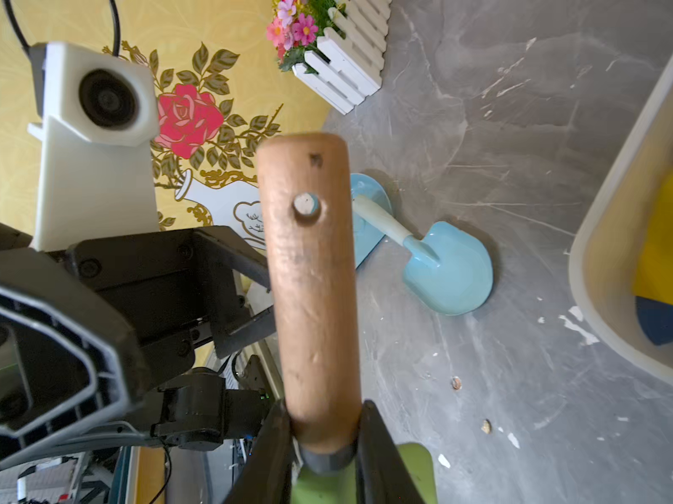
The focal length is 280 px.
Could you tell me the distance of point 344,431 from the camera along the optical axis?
84 mm

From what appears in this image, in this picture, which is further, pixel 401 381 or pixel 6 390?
pixel 401 381

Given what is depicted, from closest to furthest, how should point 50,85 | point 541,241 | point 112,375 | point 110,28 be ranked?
point 112,375 → point 50,85 → point 541,241 → point 110,28

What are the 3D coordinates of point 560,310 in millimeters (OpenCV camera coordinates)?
(161, 40, 216)

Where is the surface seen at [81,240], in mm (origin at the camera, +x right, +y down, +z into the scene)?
(-113, -5, 118)

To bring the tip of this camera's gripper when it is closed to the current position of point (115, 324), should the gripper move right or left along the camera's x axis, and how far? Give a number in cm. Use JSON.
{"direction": "left", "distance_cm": 5.3}

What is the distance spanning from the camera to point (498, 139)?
0.292 m

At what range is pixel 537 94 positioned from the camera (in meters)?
0.275

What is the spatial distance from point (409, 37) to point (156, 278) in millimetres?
488

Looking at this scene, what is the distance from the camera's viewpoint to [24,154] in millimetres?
411

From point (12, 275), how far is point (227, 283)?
0.080 meters

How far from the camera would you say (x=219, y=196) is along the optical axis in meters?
0.586

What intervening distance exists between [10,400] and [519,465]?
28.0 centimetres

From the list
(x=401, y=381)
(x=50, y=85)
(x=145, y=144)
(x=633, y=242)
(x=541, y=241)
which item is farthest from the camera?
(x=401, y=381)

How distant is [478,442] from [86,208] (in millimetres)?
291

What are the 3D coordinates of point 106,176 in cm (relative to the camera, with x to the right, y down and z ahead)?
(-10.3, -3.2, 12.0)

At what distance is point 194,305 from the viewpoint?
0.151 metres

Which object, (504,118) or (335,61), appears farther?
(335,61)

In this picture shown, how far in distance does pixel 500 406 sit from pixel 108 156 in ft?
0.950

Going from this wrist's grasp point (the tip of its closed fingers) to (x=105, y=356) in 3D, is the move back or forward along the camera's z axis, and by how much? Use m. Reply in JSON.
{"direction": "back", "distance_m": 0.024}

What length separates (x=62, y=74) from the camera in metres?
0.100

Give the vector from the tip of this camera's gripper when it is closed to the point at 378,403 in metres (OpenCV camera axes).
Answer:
(0.049, 0.098, 0.208)

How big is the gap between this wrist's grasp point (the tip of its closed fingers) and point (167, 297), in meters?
0.096

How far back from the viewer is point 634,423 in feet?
0.574

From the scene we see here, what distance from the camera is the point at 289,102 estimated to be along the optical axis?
0.575 meters

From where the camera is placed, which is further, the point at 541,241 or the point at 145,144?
the point at 541,241

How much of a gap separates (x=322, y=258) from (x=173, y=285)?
10.6cm
